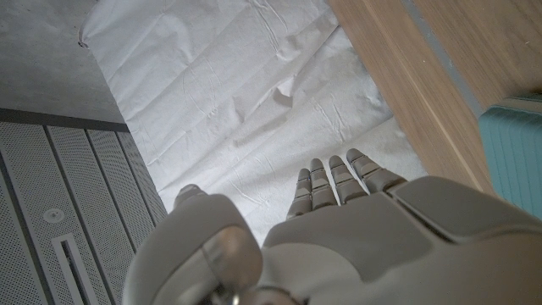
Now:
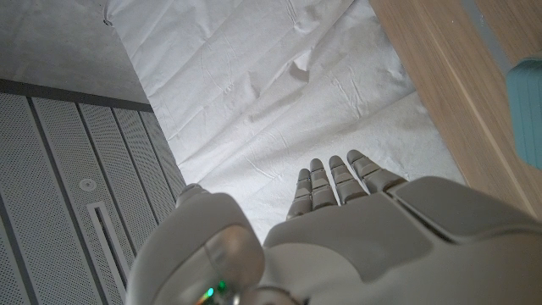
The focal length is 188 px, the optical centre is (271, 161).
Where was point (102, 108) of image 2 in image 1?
[74, 131]
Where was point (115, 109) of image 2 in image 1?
[90, 131]
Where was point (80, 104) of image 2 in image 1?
[49, 127]
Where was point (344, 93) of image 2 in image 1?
[327, 118]
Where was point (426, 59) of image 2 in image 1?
[401, 90]
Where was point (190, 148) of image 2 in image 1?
[172, 174]
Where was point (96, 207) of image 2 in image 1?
[64, 241]
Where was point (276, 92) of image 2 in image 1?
[261, 117]
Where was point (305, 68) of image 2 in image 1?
[288, 93]
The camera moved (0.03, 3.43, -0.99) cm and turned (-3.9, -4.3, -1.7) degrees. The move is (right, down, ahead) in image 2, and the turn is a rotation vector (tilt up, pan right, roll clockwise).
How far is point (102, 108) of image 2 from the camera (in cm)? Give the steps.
In image 1: (74, 131)
Lens distortion: small
With the camera's turn undone = (74, 131) rotated by (3.9, 4.3, 1.7) degrees = (100, 115)
Parallax in y = 115 - 108 = 7 px, too small to triangulate
Depth ~ 133.9 cm
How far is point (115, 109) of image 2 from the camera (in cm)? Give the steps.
In image 1: (90, 131)
Lens distortion: small
With the camera's turn undone = (90, 131) rotated by (3.9, 4.3, 1.7) degrees = (114, 115)
Parallax in y = 115 - 109 = 6 px, too small to triangulate
Depth ~ 142.7 cm
